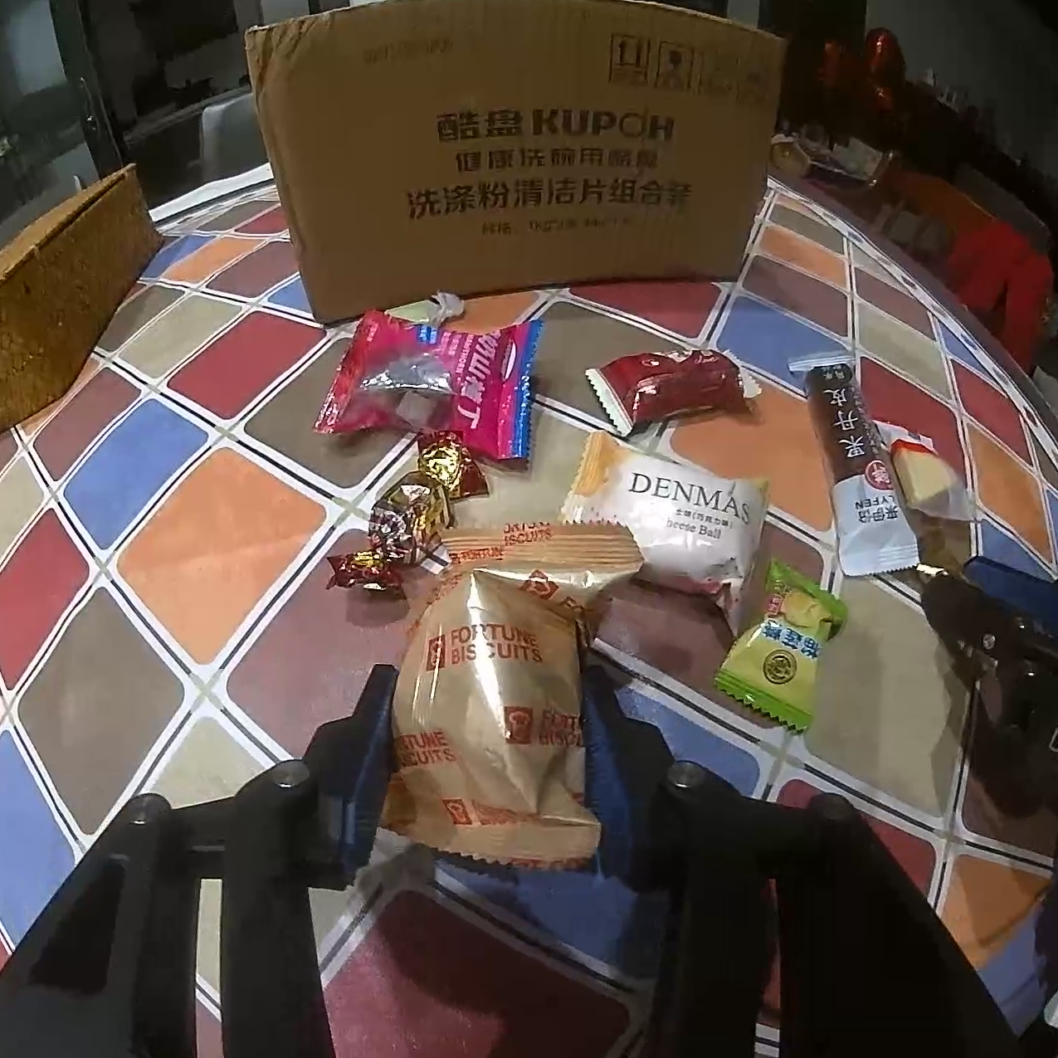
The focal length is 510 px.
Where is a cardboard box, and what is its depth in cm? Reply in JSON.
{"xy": [467, 144], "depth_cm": 15.5}
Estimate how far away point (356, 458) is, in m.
0.18
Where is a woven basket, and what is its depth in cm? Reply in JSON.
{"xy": [103, 238], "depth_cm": 24.7}
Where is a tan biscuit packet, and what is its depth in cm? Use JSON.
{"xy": [485, 703], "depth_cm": 9.0}
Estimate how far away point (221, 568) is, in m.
0.15
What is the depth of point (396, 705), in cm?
10.2
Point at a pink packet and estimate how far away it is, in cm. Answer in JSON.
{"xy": [402, 373], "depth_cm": 16.1}
